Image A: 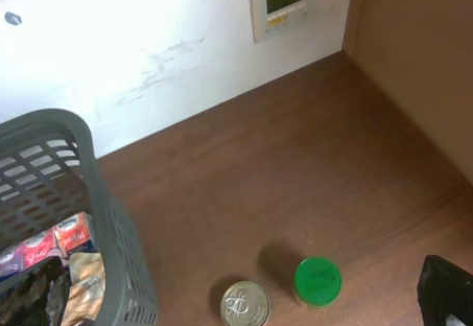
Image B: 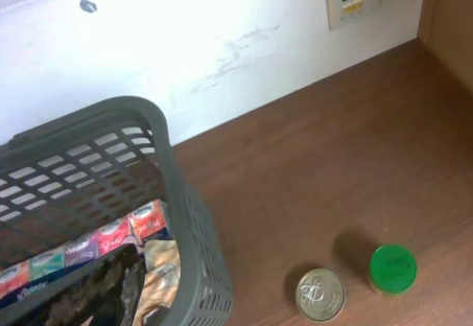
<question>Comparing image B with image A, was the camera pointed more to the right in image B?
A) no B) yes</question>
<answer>A</answer>
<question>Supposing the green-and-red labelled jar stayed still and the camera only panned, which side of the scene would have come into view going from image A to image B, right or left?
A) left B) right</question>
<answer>A</answer>
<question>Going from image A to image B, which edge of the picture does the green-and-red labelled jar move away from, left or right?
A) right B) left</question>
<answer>B</answer>
